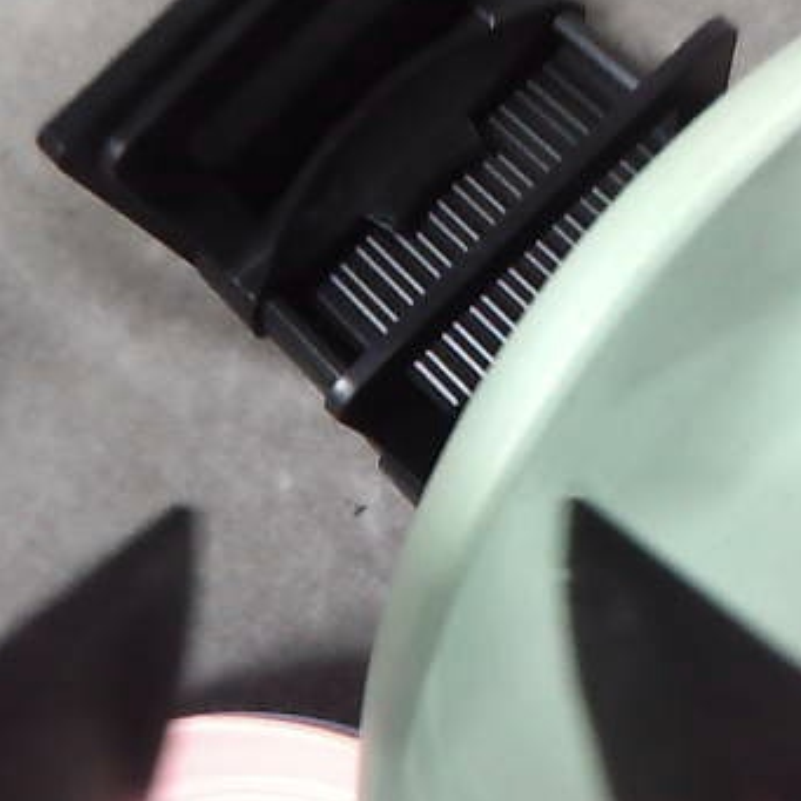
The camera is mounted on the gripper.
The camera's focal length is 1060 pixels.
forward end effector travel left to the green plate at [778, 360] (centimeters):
3.2
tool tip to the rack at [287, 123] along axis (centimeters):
13.6
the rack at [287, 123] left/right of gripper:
left
